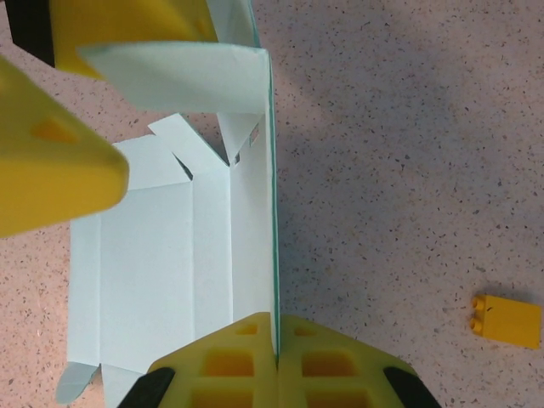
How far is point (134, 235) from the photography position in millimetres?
233

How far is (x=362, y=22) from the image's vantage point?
31.9 cm

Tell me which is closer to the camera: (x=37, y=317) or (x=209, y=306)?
(x=209, y=306)

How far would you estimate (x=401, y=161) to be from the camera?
28.9 cm

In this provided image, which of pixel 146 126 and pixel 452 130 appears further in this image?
pixel 146 126

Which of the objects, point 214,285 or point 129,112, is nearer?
point 214,285

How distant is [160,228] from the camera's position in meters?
0.226

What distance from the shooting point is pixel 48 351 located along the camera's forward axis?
0.288m

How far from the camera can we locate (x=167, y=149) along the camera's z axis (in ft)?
0.696

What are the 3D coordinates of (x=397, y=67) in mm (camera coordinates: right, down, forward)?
(115, -130, 307)

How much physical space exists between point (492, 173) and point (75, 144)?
0.313m

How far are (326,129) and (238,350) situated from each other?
0.847ft

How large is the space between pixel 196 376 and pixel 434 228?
0.261 m

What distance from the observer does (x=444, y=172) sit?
28.4cm

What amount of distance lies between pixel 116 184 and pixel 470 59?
0.342 meters

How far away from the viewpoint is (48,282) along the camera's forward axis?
30.0 cm

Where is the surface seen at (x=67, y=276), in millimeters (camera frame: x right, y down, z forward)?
(-187, 63, 299)

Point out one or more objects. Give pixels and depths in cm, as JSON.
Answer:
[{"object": "paper box", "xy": [154, 264], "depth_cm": 22.4}]
